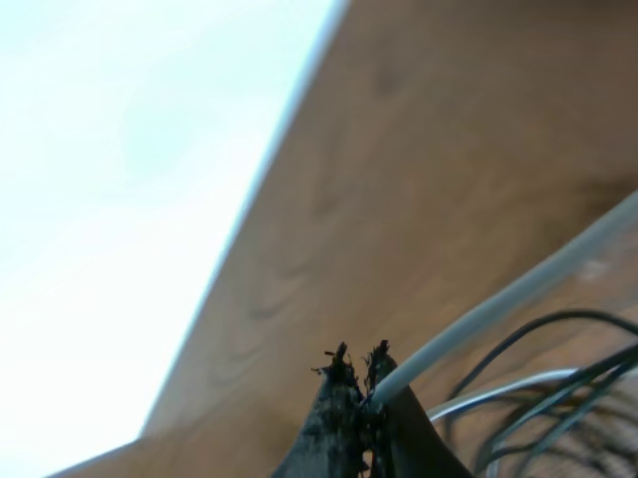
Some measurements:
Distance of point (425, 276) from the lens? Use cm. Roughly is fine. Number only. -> 35
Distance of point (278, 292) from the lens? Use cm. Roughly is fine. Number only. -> 52
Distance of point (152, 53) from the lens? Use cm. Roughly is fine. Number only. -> 36
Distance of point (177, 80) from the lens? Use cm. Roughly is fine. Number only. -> 39
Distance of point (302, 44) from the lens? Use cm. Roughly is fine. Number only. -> 41
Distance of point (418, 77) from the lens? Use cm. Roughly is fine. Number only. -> 34
